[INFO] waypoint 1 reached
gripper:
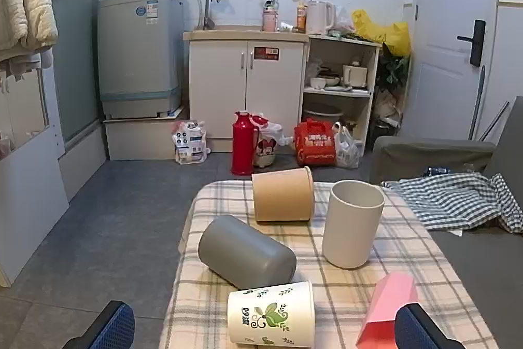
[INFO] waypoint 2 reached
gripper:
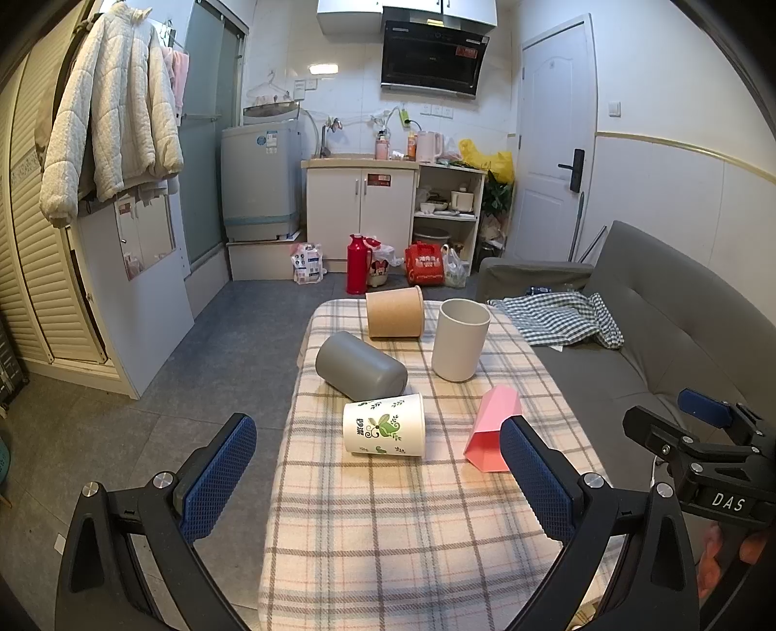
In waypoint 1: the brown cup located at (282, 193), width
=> To fit around the brown cup located at (282, 193), the fingers should spread 3.4 inches.
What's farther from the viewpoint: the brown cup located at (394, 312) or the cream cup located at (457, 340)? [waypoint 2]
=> Seen from the camera, of the brown cup located at (394, 312) and the cream cup located at (457, 340) the further one is the brown cup.
